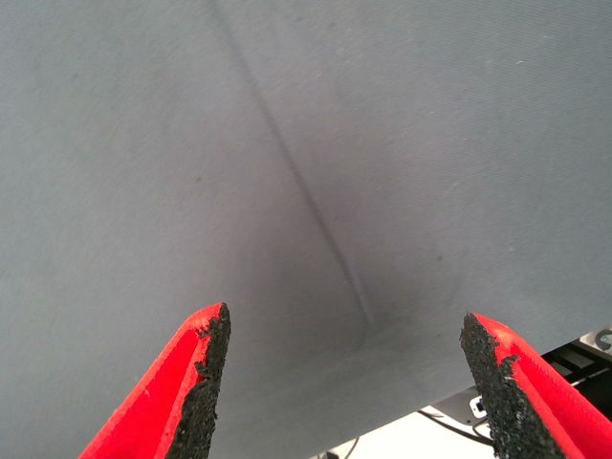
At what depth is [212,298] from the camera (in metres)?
0.20

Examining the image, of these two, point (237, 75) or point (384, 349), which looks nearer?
point (237, 75)

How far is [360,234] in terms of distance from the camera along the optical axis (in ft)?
0.63

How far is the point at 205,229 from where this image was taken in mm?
187

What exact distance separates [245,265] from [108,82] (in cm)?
10.6

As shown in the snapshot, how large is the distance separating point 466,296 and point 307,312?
0.09 m

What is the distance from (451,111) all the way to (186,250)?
148mm

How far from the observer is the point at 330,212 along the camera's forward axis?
188 mm

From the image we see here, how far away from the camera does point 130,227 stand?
0.604 feet

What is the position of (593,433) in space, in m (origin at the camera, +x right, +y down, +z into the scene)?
(0.048, 0.034, 0.063)

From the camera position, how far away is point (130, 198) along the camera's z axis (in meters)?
0.18

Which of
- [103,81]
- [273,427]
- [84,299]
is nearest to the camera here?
[103,81]

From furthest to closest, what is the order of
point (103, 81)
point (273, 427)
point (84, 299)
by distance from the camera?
point (273, 427) > point (84, 299) > point (103, 81)

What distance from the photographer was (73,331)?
19.5cm

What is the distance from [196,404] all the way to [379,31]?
16.9cm

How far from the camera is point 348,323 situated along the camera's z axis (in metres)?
0.20

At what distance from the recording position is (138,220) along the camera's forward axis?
7.22 inches

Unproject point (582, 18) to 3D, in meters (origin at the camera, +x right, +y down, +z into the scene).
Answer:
(0.128, -0.102, 0.175)

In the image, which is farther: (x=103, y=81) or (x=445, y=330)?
(x=445, y=330)

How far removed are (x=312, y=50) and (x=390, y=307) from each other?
0.14m

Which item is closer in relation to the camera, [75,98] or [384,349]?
[75,98]

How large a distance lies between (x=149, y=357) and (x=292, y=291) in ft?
0.28

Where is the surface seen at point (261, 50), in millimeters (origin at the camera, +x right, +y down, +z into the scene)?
(-23, -83, 169)
